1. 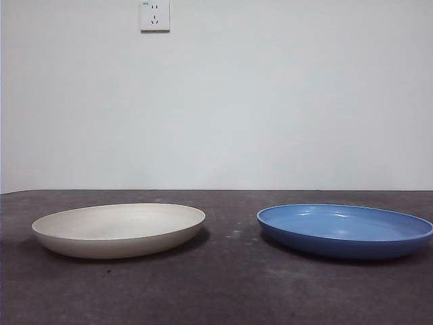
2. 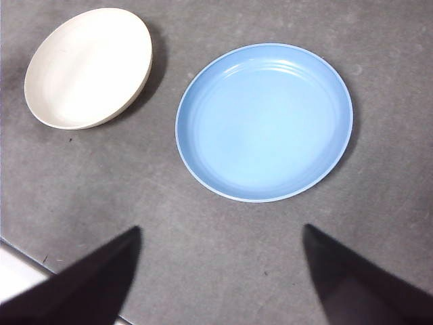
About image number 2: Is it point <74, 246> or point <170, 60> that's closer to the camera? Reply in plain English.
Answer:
Should be point <74, 246>.
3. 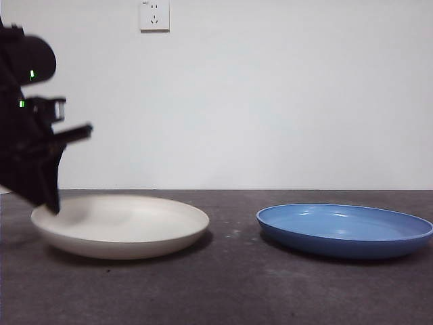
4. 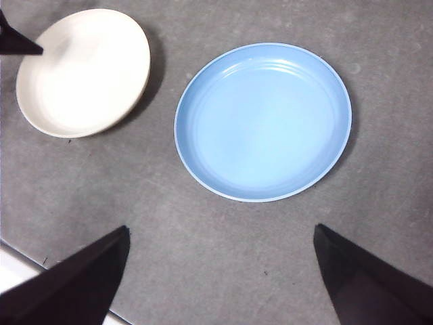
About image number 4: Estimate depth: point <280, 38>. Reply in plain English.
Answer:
Around 0.411 m.
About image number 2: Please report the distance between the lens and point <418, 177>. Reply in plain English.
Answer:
About 0.315 m from the camera.
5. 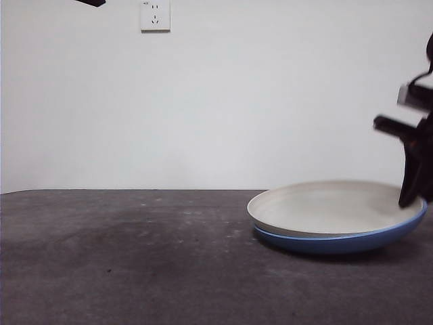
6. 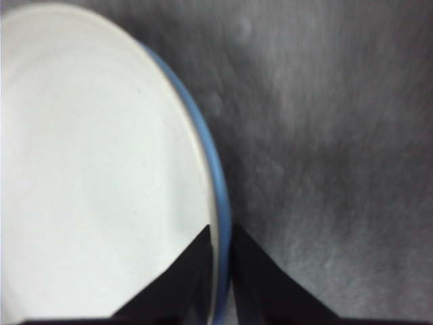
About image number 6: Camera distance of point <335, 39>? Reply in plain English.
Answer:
Somewhere near 0.158 m.
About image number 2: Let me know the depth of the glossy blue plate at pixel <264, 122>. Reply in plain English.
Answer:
Somewhere near 0.370 m.
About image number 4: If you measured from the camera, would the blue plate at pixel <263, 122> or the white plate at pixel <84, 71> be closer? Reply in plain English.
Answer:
Should be the blue plate.
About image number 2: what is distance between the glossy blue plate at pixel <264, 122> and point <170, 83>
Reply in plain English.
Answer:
Estimated: 0.148 m.
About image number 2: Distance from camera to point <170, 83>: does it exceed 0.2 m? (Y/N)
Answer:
Y
